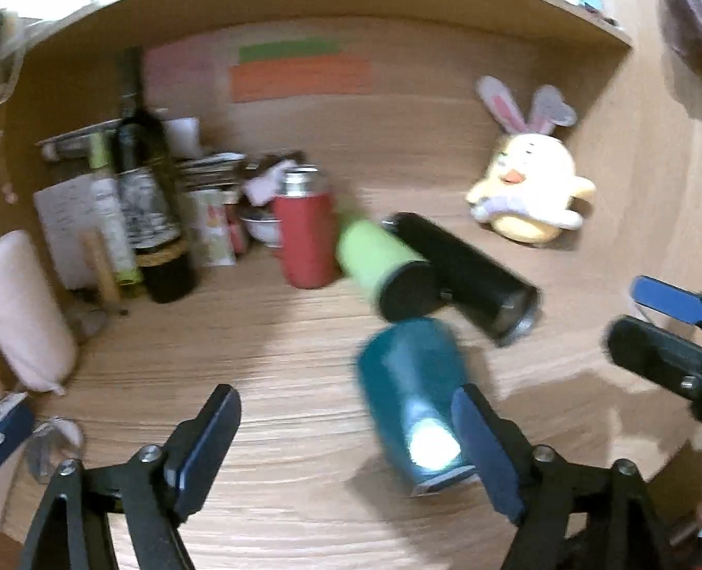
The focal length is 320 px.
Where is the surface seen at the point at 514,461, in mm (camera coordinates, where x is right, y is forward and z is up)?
(42, 65, -44)

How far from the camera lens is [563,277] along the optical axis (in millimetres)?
371

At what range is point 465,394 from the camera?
102 mm

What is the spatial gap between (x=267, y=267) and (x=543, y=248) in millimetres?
425

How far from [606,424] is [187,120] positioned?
0.515 metres

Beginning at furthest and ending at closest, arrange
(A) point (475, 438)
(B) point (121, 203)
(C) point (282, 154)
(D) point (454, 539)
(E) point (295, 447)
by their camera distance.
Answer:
(C) point (282, 154), (B) point (121, 203), (E) point (295, 447), (D) point (454, 539), (A) point (475, 438)

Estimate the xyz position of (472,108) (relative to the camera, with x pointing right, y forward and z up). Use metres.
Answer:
(0.205, 0.452, 0.301)

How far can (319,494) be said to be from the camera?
159mm

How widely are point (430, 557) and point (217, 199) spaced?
406 millimetres

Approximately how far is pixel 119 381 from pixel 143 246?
0.480ft

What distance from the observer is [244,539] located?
13.0 centimetres

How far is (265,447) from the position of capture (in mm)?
188

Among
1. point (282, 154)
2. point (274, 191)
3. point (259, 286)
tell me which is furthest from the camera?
point (282, 154)

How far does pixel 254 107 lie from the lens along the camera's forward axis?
0.410 metres

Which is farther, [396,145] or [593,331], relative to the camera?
[396,145]

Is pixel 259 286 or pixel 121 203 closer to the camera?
pixel 121 203

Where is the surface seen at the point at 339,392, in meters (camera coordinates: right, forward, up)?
(-0.008, 0.230, -0.081)

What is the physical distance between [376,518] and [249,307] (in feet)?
0.806

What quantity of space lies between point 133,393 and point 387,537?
23.1cm

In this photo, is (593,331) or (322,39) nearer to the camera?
(593,331)

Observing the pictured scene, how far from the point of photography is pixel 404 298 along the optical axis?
28.3cm

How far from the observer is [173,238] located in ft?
1.017

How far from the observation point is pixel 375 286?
0.275 meters
